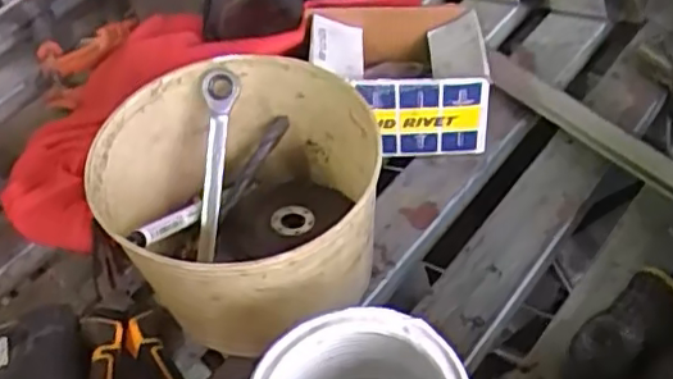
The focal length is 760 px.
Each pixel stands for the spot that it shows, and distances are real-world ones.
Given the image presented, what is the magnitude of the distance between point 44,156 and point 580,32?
1.405 ft

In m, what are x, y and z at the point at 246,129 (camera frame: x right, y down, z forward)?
(-0.062, -0.041, 0.531)

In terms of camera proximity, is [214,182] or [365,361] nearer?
[365,361]

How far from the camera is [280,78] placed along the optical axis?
0.474m

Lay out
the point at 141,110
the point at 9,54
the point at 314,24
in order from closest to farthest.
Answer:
the point at 141,110 < the point at 314,24 < the point at 9,54

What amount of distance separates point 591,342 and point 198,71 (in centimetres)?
28.8

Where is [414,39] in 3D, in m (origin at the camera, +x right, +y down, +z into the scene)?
(0.057, -0.110, 0.554)

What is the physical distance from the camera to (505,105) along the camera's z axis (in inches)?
21.59

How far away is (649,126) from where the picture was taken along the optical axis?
0.559 metres

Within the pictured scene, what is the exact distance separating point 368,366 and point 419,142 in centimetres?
19.1

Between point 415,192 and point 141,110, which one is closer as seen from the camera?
point 141,110

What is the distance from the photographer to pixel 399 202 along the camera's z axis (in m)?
0.533

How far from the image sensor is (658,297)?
0.445 meters

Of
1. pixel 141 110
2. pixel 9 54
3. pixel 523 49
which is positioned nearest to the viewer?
pixel 141 110

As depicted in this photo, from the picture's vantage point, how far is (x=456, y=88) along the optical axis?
49.7 centimetres

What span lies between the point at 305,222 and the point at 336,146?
0.053 m

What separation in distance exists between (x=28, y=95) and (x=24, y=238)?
153 millimetres

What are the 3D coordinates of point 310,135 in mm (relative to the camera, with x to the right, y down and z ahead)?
(-17, -36, 504)

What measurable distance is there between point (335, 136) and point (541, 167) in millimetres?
159

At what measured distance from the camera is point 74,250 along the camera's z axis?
1.809 feet

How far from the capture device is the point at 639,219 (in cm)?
49.9

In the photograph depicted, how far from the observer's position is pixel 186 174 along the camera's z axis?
0.523m

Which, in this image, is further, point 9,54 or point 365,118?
point 9,54
